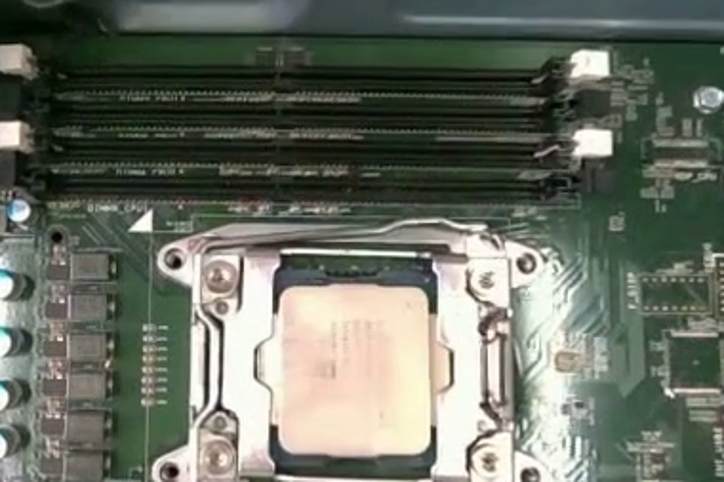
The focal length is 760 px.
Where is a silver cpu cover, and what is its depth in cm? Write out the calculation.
Position in the image: (353, 385)
Endpoints: (191, 367), (513, 367)
Span in pixels = 513 - 191 = 322 px
Real span ≈ 8.3 cm
Distance = focal length * real span / span in pixels = 760 * 8.3 / 322 = 19.6 cm
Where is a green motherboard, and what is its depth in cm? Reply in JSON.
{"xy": [692, 328], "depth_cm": 20.1}
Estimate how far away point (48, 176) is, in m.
0.20
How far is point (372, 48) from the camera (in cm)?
20.7
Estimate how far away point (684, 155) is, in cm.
20.6
